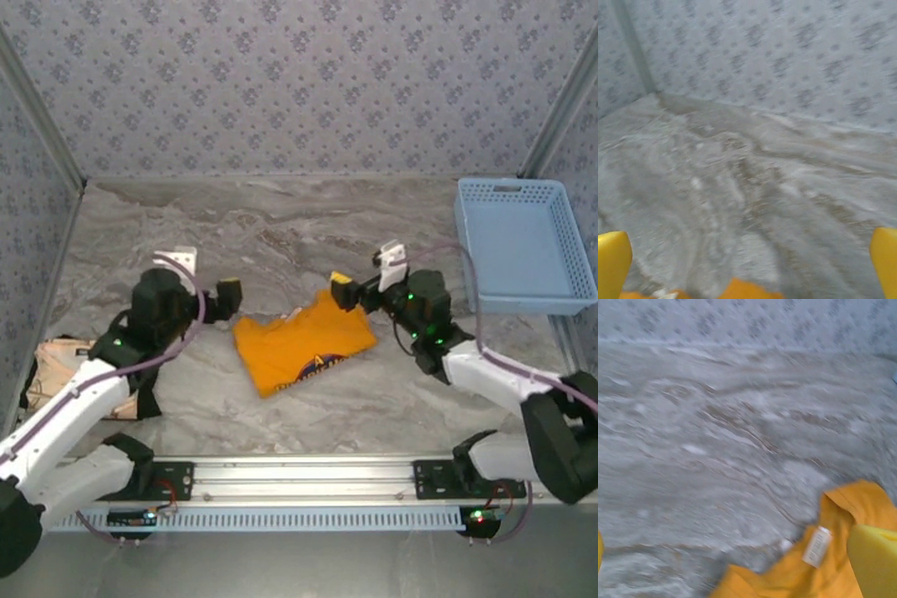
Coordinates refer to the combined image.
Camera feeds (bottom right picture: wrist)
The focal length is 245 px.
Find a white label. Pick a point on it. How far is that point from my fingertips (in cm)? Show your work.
Where the fingertips would meet: at (723, 540), depth ≈ 9.3 cm
White label: at (818, 546), depth ≈ 27.2 cm
Ahead = object depth - fingertip depth = 27.2 - 9.3 = 17.9 cm
Right of the fingertips ≈ 10.9 cm
Down from the fingertips ≈ 7.5 cm
Distance = √(ahead² + right² + down²) = √(17.9² + 10.9² + 7.5²) = 22.3 cm
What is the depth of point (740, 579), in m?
0.23
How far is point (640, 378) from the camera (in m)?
0.42
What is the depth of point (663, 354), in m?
0.47
